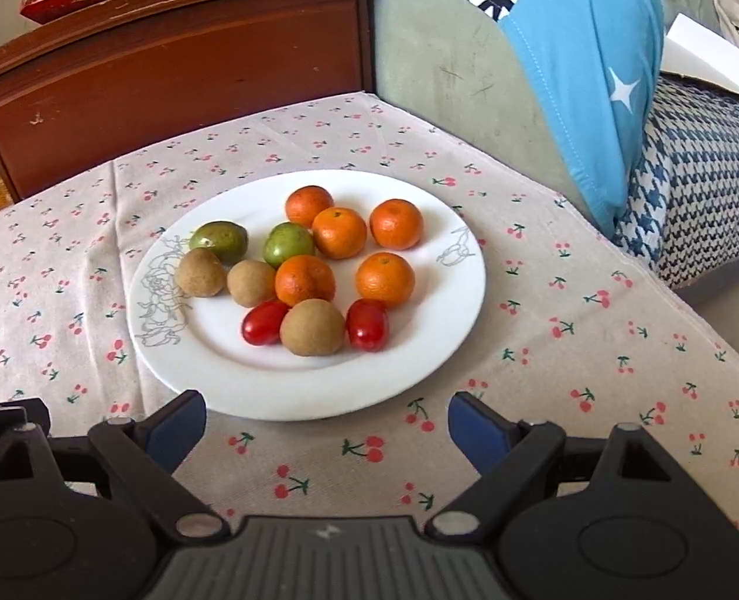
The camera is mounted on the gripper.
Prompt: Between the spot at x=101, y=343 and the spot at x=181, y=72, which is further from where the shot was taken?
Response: The spot at x=181, y=72.

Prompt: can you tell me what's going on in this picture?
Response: a black gripper is facing a white plate of small colorful fruits on a table covered with a cherry-print cloth.

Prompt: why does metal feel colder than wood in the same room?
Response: metal conducts heat away from your skin faster than wood does.

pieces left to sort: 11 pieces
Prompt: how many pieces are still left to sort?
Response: there are 11 pieces left to sort.

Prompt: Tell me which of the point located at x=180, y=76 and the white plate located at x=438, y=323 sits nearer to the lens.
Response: The white plate.

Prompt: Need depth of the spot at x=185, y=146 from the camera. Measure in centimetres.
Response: 38.6 cm.

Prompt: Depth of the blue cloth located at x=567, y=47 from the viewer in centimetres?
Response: 22.3 cm.

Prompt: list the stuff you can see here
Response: there's a plate, orange, green, brown and red fruits, a cherry-print tablecloth, some blue fabric, a wooden panel and a black gripper.

